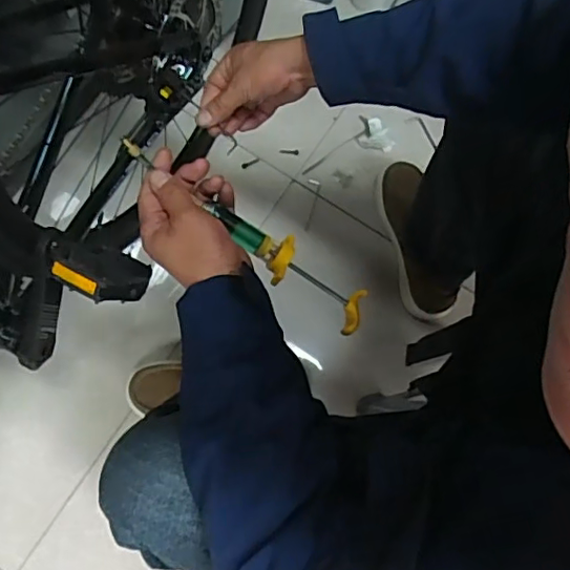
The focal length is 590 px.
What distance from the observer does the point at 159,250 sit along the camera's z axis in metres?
0.508

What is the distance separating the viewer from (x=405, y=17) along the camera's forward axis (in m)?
0.520

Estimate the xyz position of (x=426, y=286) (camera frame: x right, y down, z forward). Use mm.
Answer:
(212, 1, 894)

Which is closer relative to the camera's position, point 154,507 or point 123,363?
point 154,507

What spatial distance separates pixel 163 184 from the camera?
52.8cm

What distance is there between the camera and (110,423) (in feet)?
3.177

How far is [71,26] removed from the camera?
2.102ft

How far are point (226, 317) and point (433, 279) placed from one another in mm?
488

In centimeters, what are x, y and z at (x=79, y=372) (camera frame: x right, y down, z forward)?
(-33.6, 14.1, 96.7)

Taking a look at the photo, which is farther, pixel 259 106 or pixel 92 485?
pixel 92 485

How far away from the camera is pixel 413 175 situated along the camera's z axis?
3.195ft

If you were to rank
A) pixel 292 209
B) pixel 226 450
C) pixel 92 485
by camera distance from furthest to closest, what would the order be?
pixel 292 209, pixel 92 485, pixel 226 450

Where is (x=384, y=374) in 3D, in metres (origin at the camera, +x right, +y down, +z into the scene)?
(0.160, 0.142, 0.965)

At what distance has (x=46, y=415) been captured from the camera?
94.6 cm

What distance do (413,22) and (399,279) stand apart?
21.44 inches

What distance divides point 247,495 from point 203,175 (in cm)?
28.3

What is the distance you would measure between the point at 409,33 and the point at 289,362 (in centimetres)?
30.8

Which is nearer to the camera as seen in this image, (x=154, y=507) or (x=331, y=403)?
(x=154, y=507)

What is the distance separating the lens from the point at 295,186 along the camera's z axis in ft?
3.382

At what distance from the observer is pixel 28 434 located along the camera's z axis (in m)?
0.936

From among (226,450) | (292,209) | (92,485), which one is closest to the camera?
(226,450)

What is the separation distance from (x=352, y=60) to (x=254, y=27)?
0.523 m

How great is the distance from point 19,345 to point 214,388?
1.186 feet
